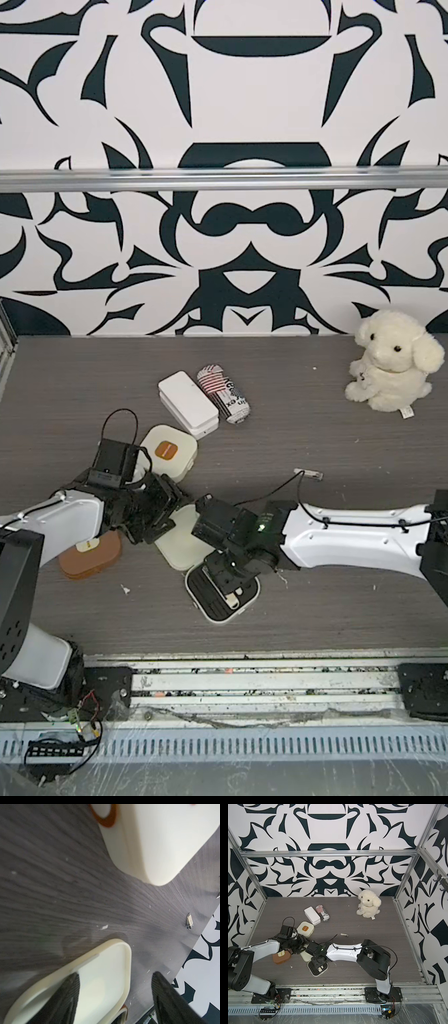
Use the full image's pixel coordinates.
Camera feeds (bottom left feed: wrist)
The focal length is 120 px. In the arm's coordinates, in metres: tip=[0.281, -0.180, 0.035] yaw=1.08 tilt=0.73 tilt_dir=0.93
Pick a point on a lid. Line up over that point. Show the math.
Lid: at (101, 966)
Going straight down, the gripper lands at: (99, 964)
Error right in the image ≈ 0.001 m
Error up in the image ≈ -0.005 m
Image right, in the arm's axes = (cos(yaw), sin(yaw)) = (cos(1.08), sin(1.08)) = (0.471, 0.882)
Image up, in the arm's axes = (-sin(yaw), cos(yaw)) = (-0.882, 0.471)
Move = error right × image right + error up × image up = 0.001 × (0.471, 0.882) + (-0.005) × (-0.882, 0.471) = (0.005, -0.001) m
Target = tip + move = (0.281, -0.180) + (0.005, -0.001) = (0.286, -0.181) m
Length of the move = √(0.005² + (-0.001)²) = 0.005 m
Already lined up (within 0.02 m)? 0.005 < 0.02, so yes
